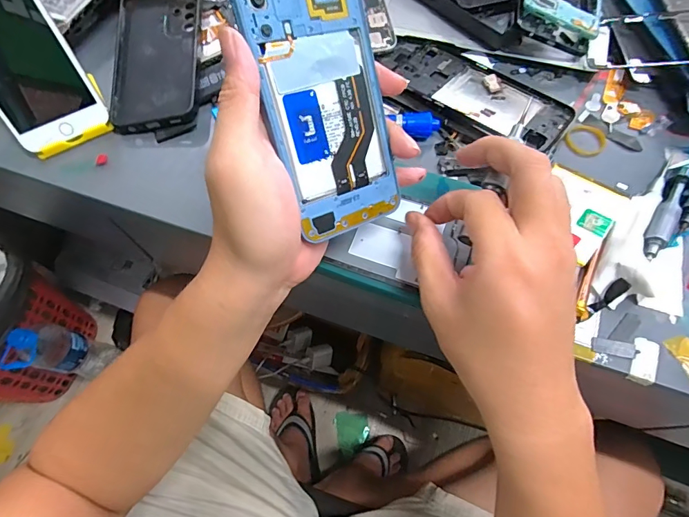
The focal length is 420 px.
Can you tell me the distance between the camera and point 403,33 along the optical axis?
407mm

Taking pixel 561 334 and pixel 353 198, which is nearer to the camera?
pixel 561 334

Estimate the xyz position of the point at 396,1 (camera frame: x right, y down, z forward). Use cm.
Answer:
(5.3, -26.2, 42.4)

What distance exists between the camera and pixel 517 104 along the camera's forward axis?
370 mm

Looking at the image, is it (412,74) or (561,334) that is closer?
(561,334)

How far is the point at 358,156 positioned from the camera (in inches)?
10.20

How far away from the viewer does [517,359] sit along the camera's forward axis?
0.213 metres

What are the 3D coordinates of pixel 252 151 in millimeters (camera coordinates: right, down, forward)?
(-46, -54, 208)

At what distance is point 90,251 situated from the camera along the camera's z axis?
966mm

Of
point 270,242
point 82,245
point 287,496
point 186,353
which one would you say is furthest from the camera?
point 82,245

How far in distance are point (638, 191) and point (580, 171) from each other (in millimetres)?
45

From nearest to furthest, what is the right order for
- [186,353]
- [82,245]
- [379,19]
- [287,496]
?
[186,353]
[379,19]
[287,496]
[82,245]

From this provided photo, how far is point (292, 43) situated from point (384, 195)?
10.5 centimetres

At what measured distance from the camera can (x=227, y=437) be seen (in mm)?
501

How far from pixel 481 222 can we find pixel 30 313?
0.901 m

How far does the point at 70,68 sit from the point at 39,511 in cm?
34.0

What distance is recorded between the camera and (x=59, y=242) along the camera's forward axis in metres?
1.019

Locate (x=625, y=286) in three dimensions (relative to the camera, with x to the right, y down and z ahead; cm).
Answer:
(19.7, 2.0, 29.5)

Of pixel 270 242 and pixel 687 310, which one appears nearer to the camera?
pixel 270 242

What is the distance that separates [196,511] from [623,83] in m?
0.599

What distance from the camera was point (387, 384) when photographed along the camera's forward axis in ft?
3.181

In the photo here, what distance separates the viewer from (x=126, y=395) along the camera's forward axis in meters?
0.279

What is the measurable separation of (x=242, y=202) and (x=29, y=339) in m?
0.759
